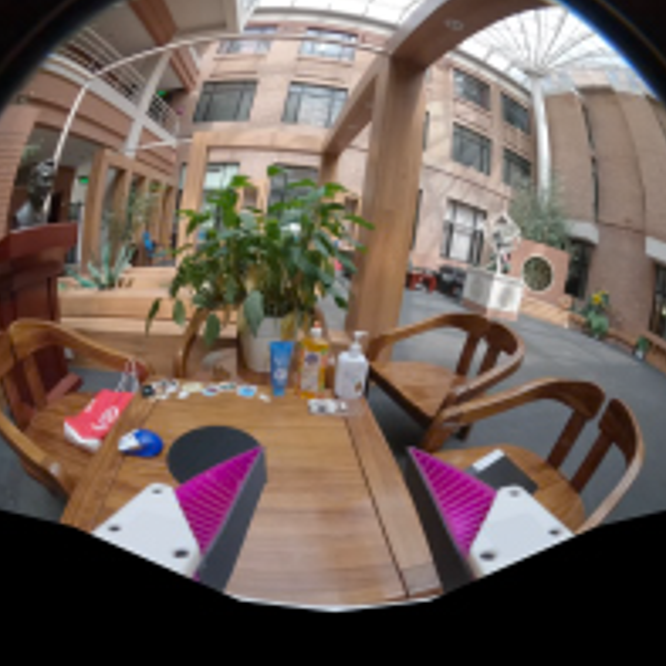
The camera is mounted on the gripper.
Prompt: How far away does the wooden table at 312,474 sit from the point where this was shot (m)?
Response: 0.55 meters

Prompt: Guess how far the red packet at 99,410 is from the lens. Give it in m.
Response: 0.74 meters

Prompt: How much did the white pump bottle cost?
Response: The photo doesn't show what the bottle cost, so I can't tell.

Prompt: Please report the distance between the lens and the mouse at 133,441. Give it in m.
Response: 0.48 meters

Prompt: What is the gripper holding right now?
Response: Nothing, it's empty.

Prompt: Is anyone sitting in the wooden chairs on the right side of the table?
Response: No, nobody is sitting in those chairs.

